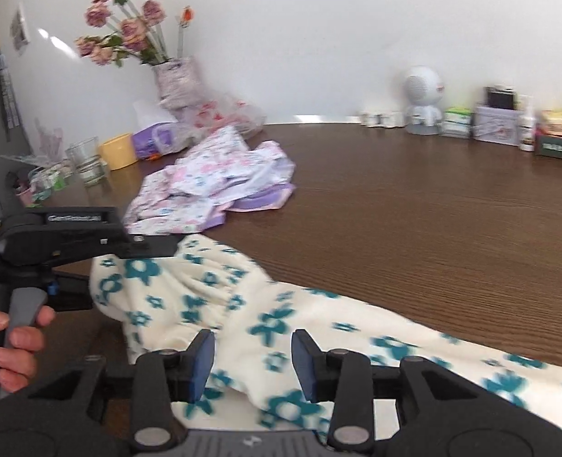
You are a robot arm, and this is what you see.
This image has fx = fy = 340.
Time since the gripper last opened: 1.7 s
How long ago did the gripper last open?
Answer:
The gripper last opened 1.7 s ago.
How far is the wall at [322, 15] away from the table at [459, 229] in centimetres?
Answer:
around 59.7 cm
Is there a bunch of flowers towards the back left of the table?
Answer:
Yes, there is.
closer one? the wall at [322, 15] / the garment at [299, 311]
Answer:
the garment
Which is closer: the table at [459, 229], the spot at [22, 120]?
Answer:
the table at [459, 229]
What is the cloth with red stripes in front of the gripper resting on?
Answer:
The cloth in front of the gripper has teal flowers on a cream background, not red stripes, and it rests on the table.
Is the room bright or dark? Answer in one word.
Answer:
Bright
